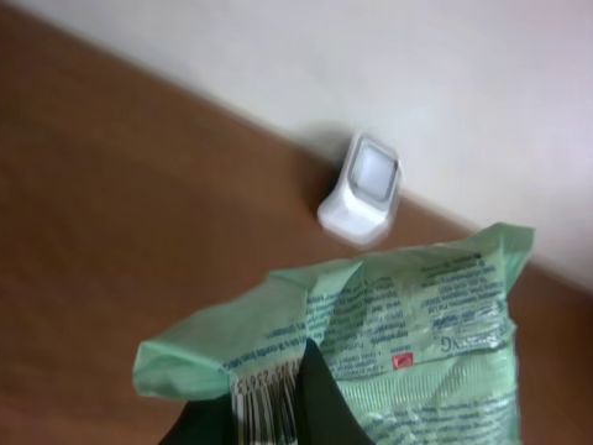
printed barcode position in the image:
260,406
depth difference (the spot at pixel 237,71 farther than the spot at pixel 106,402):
7.6 inches
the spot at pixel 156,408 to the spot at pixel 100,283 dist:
5.1 inches
